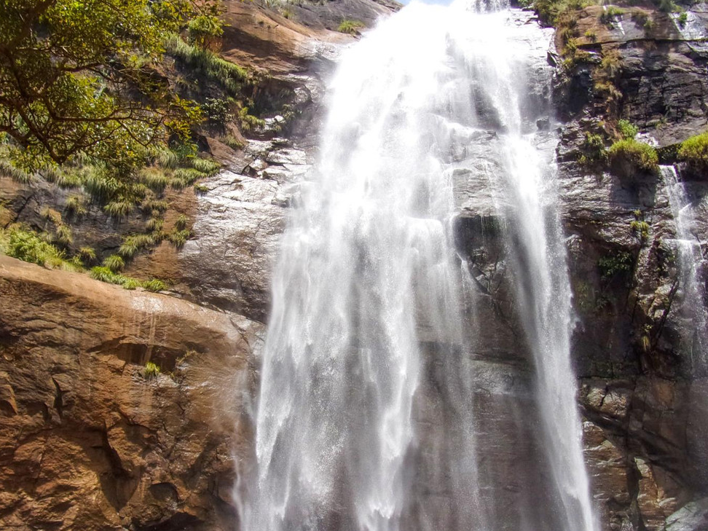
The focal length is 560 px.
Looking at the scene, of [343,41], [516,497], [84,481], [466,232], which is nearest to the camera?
[84,481]

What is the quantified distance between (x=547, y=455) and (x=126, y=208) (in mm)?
12298

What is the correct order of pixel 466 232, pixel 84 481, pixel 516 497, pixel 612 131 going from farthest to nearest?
pixel 612 131 > pixel 466 232 > pixel 516 497 > pixel 84 481

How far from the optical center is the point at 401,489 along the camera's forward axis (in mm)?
12227

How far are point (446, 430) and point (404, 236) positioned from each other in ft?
17.9

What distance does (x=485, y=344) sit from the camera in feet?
45.9

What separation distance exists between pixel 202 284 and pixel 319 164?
21.7 feet

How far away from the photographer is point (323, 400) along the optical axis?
1303 cm

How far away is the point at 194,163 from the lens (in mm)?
17202

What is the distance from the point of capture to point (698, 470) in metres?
12.7

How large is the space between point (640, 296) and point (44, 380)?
13803 mm

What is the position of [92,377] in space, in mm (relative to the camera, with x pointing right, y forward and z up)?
(-5188, 10868, -2228)

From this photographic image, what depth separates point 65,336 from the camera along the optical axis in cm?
1083

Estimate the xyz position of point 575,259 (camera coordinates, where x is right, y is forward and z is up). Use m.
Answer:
(5.97, 15.17, 0.15)

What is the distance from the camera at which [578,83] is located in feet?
66.1

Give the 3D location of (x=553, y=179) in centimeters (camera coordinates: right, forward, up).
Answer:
(591, 1669, 255)

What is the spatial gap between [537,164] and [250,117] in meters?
9.89

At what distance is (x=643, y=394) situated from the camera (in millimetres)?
13494

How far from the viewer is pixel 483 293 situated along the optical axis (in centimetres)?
1458

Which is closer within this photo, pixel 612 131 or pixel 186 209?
pixel 186 209

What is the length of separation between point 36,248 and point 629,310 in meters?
14.4

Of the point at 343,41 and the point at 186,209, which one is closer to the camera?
the point at 186,209

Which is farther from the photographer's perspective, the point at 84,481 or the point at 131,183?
the point at 131,183
